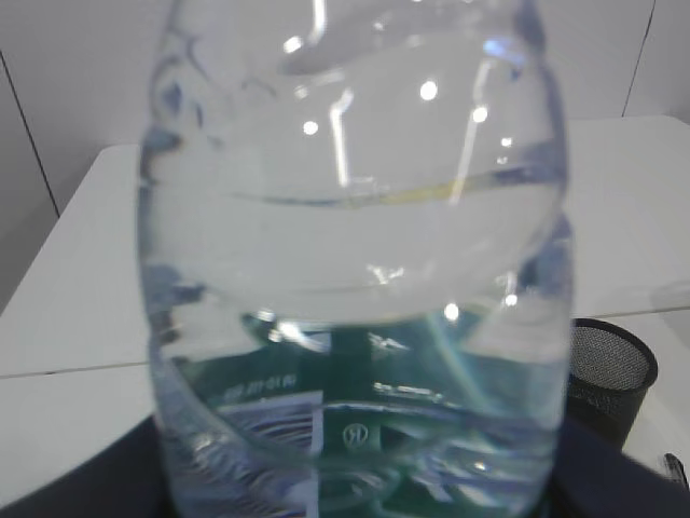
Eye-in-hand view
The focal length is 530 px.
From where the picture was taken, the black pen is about 452 mm away.
